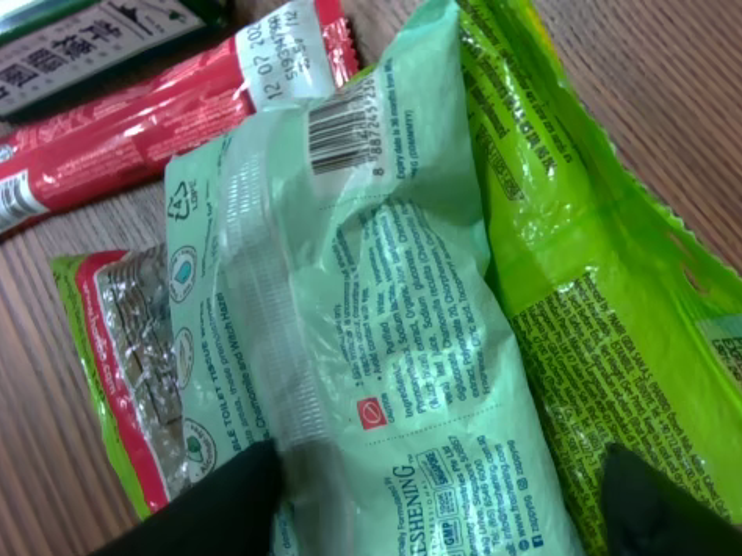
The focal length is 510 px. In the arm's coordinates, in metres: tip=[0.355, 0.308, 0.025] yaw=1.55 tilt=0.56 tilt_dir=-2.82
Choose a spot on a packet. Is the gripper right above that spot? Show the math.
Packet: at (356, 362)
Spot straight below the gripper: (438, 466)
Gap right in the picture ≈ -0.013 m
Gap up in the picture ≈ 0.020 m
Picture right, in the arm's axes = (cos(yaw), sin(yaw)) = (cos(1.55), sin(1.55)) = (0.021, 1.000)
Picture up, in the arm's axes = (-sin(yaw), cos(yaw)) = (-1.000, 0.021)
Move = gap right * picture right + gap up * picture up = -0.013 * (0.021, 1.000) + 0.020 * (-1.000, 0.021) = (-0.020, -0.013) m
Target = tip + move = (0.355, 0.308) + (-0.020, -0.013) = (0.335, 0.295) m
Distance to move = sqrt((-0.020)^2 + (-0.013)^2) = 0.024 m
Lined up (within 0.02 m)? 0.024 >= 0.02, so no
